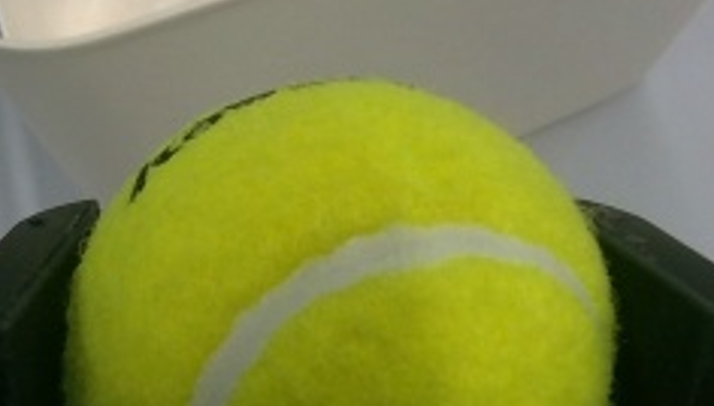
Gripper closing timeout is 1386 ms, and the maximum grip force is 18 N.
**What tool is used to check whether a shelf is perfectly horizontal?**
A spirit level

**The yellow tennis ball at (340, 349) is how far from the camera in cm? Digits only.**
6.2

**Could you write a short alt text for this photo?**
A bright yellow tennis ball sits between two dark gripper fingers in front of a white container.

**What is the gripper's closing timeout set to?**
1386 ms

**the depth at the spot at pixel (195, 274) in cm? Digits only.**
6.4

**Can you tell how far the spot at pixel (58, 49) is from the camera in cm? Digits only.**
13.0

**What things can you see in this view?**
I can see a tennis ball, two dark gripper fingers, and a white container on a pale surface.

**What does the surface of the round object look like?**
It is fuzzy and yellow, with a curved pale seam and some black markings near the top left edge.

